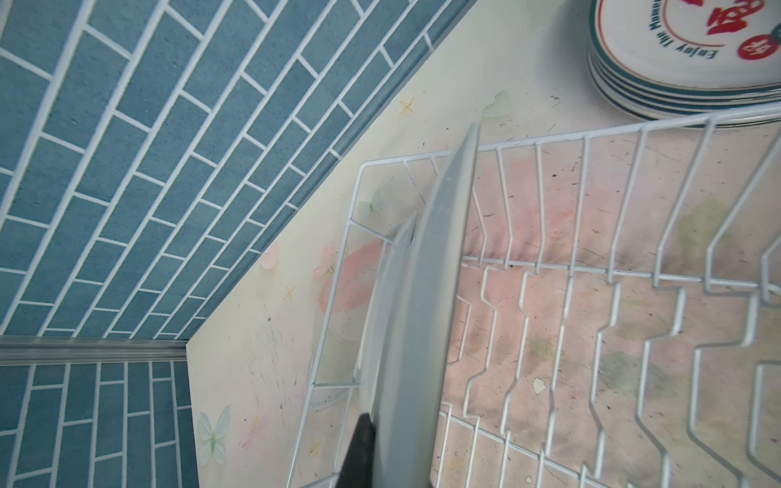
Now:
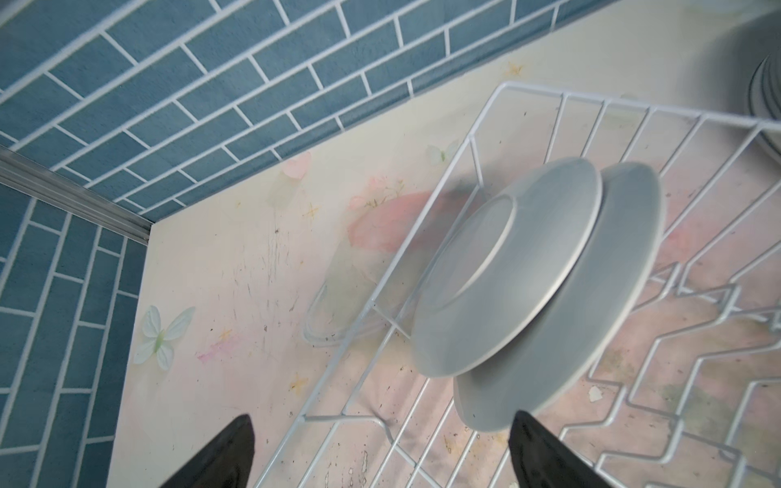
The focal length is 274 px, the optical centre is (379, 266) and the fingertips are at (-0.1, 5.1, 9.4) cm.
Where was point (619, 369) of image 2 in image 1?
[552, 355]
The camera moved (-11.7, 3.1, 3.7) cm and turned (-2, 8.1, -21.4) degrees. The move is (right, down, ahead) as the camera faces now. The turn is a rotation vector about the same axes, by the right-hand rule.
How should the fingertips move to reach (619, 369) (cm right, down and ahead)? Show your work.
Same point in image 1: (552, 355)
Lens distortion: small
Corrected for the turn = (552, 355) rotated by (2, -8.1, 21.4) degrees = (463, 385)
Disparity in x = 463 − 619 = -156 px
Pixels from centre = 463 − 379 = 84 px
Depth = (focal length × move right − pixels from centre × move ahead) ÷ disparity = (274 × (-11.7) − 84 × 3.7) ÷ (-156) = (-3205.8 − 310.8) ÷ (-156) = -3516.6 ÷ (-156) = 22.5 cm
Right of the camera ≈ 19.8 cm
Down from the camera ≈ 7.9 cm
Offset = (right, down, depth) − fingertips = (19.8, 7.9, 22.5) − (-0.1, 5.1, 9.4) = (19.9, 2.8, 13.1) cm
Is that point where the fingertips would close? no
